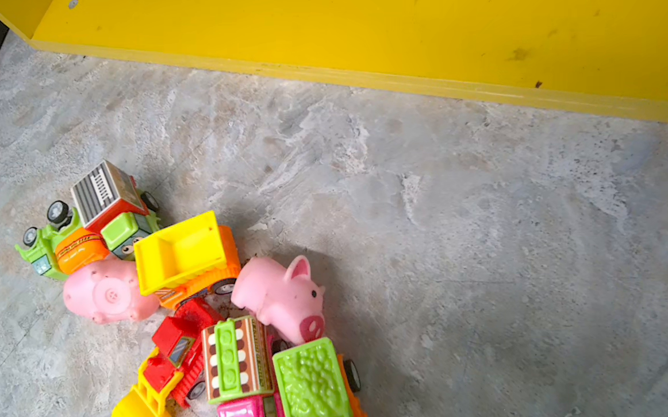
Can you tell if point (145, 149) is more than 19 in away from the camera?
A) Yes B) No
B)
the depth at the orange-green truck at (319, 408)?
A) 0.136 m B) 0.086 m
A)
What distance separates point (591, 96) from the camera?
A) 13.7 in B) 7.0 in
B)
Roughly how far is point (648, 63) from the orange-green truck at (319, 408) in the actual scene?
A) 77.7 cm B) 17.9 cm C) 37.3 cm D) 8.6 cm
B)
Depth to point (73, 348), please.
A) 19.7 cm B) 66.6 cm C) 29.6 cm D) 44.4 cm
A)
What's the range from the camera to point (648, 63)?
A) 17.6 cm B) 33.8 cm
A)
